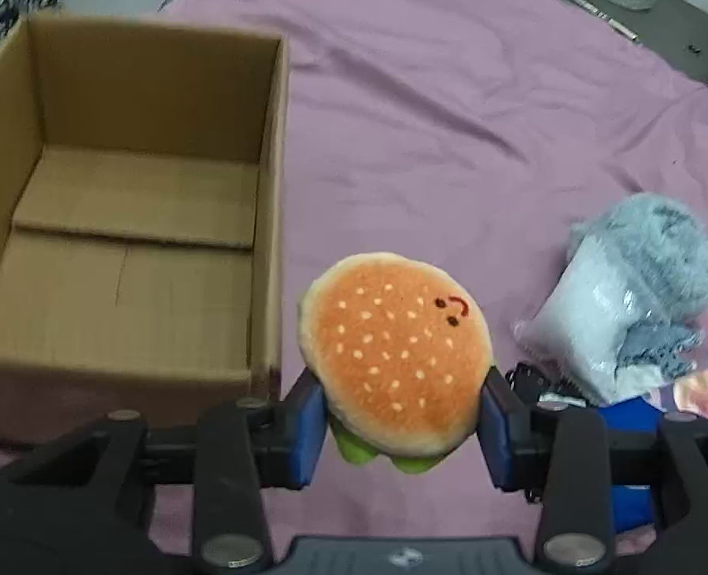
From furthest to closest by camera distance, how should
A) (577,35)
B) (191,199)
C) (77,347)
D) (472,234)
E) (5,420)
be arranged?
(577,35)
(472,234)
(191,199)
(77,347)
(5,420)

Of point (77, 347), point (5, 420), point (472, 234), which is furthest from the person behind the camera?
point (472, 234)

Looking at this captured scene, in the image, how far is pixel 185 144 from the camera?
32.8cm

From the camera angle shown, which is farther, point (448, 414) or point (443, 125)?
point (443, 125)

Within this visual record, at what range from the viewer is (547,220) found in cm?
36.9

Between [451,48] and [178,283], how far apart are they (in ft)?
1.071

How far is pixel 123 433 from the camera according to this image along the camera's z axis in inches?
3.61

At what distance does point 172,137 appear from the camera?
0.323m

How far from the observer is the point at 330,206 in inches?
13.58

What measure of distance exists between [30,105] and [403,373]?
281mm

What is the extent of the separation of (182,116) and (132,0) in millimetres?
1174

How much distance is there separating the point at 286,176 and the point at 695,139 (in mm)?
394

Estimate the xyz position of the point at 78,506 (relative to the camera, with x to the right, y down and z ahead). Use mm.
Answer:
(-37, 29, 67)

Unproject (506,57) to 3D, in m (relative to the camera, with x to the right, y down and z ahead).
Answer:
(0.136, -0.208, 0.490)

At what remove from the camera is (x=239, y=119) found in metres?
0.318

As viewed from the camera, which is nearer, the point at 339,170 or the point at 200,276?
the point at 200,276

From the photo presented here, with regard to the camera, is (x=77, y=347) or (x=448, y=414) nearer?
(x=448, y=414)

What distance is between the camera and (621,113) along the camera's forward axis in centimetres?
48.0

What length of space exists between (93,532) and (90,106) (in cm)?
30.1

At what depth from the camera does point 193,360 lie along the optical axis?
0.269 m

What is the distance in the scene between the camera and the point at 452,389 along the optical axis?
4.91 inches

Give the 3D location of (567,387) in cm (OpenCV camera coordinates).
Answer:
(10.4, 5.1, 27.3)

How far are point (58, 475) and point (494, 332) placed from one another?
0.847ft
